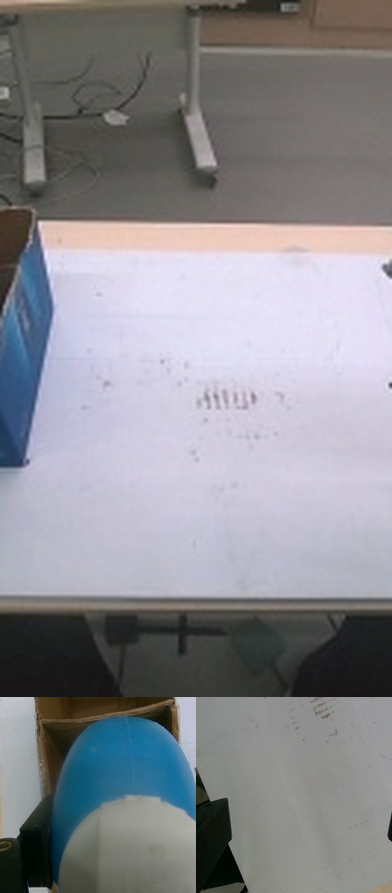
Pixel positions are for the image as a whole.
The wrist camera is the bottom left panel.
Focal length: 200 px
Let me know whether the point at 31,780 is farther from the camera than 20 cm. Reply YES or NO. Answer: YES.
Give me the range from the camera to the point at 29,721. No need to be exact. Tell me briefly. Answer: I'd say 32 cm.
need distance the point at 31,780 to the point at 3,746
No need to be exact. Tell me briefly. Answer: Approximately 7 cm.
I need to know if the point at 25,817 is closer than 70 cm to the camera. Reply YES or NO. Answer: YES.
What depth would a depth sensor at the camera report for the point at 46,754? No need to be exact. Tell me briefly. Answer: The point at 46,754 sits about 15 cm away.
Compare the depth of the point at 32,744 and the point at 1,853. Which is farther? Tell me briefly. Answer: The point at 32,744, by depth.
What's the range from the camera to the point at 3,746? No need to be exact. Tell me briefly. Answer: The point at 3,746 sits about 33 cm away.
